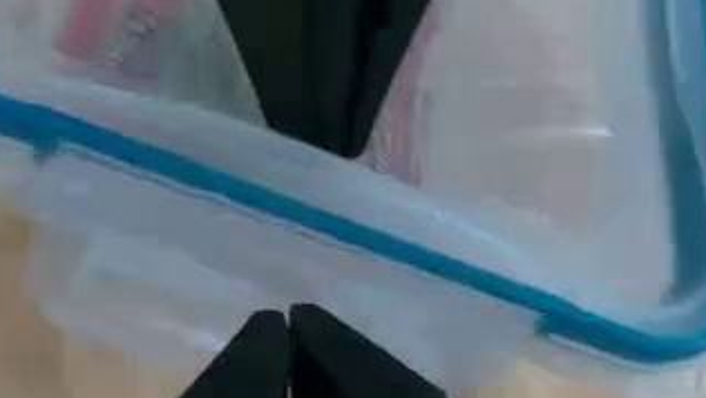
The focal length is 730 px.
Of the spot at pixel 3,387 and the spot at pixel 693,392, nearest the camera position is the spot at pixel 3,387.
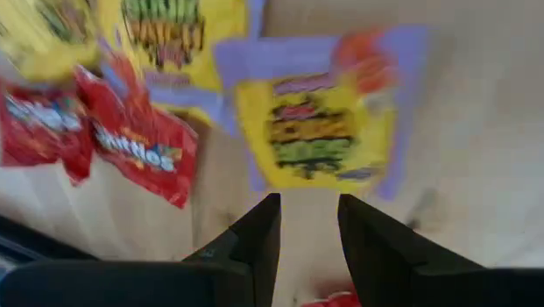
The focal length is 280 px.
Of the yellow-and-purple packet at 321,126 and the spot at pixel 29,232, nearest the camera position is the yellow-and-purple packet at 321,126.
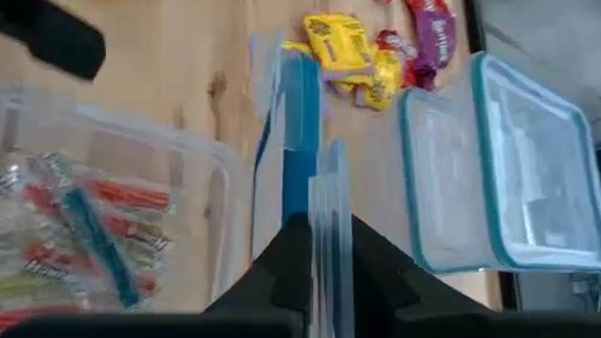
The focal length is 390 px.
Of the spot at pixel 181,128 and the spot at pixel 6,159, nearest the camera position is the spot at pixel 6,159.
